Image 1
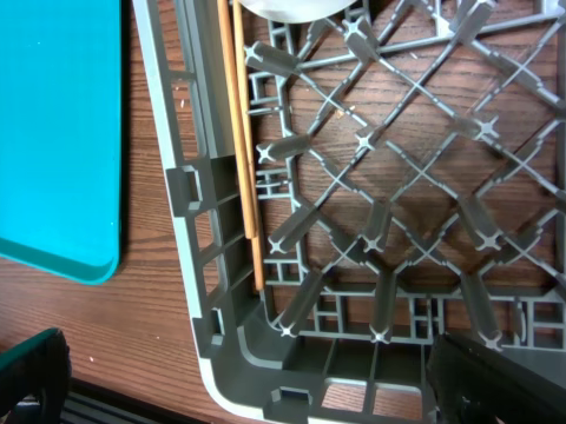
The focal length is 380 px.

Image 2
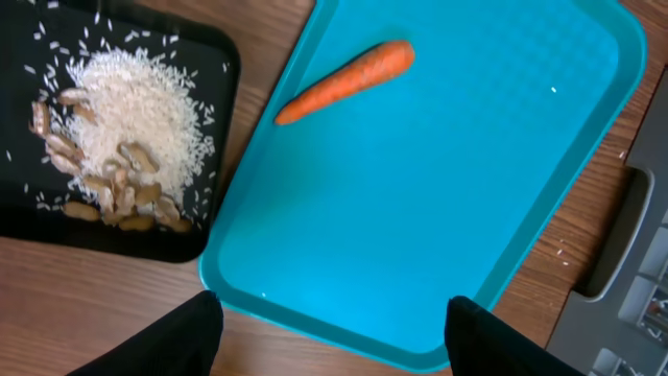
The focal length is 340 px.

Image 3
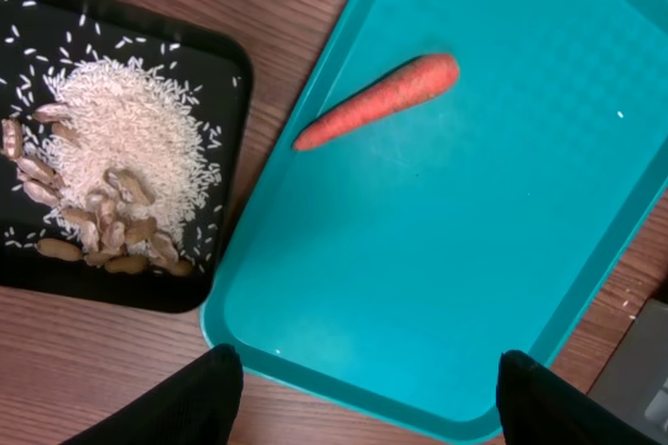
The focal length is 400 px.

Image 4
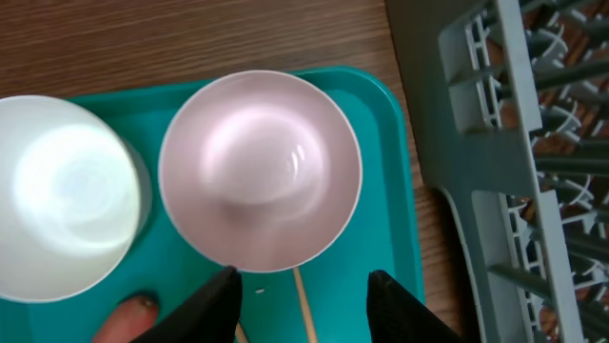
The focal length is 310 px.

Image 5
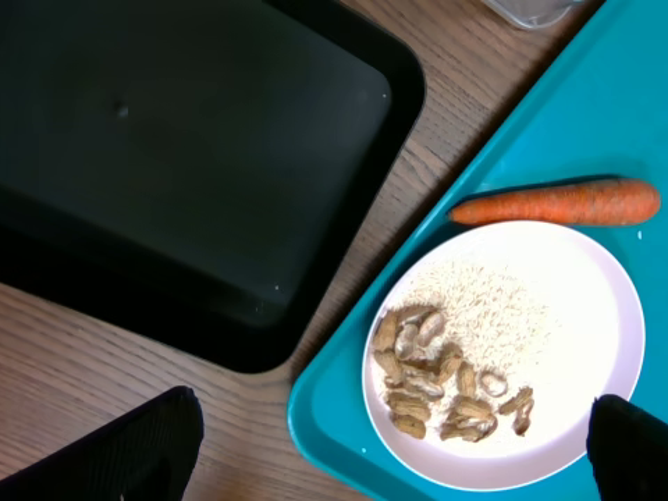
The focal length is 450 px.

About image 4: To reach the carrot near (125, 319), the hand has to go left.
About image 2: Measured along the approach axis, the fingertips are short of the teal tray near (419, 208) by 225 mm.
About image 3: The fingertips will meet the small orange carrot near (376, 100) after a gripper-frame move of 4 mm right, 26 mm up and 216 mm forward.
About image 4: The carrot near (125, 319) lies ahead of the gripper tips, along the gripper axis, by 69 mm.
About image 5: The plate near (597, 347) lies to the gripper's right.
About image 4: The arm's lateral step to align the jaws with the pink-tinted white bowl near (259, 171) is 32 mm left.
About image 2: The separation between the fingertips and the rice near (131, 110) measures 256 mm.
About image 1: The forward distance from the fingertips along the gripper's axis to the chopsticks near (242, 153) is 204 mm.
